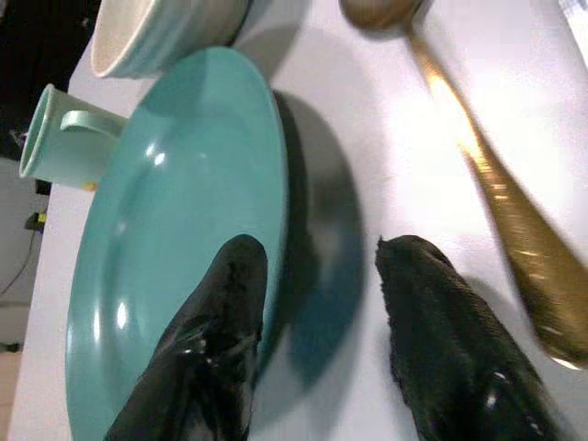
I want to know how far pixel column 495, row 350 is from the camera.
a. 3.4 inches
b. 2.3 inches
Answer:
b
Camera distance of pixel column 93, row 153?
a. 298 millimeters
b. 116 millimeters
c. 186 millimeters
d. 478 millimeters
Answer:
a
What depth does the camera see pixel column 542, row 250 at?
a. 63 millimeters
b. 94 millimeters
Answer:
b
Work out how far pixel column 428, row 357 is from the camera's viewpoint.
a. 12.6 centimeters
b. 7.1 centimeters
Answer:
b
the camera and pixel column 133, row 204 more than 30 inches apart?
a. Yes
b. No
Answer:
b
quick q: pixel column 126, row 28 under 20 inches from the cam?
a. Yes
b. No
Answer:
a
